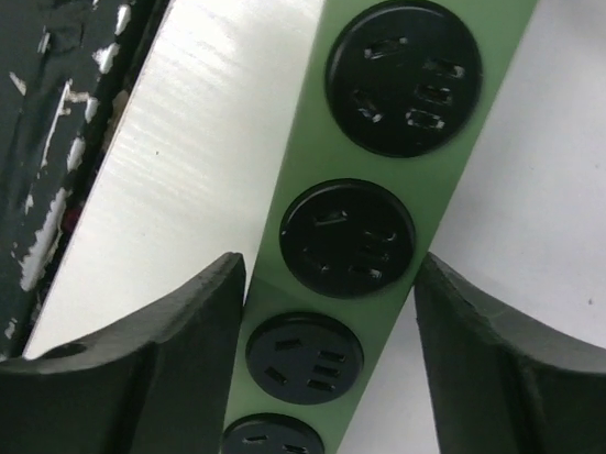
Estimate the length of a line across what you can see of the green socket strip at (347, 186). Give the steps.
Physical size ≈ 4.6 cm
Opposite edges: (284, 159), (437, 226)
Size in the image = sqrt((437 - 284)^2 + (226 - 159)^2) = 167 px
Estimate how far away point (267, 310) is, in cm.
14.3
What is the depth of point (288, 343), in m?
0.143
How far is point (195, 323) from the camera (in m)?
0.095
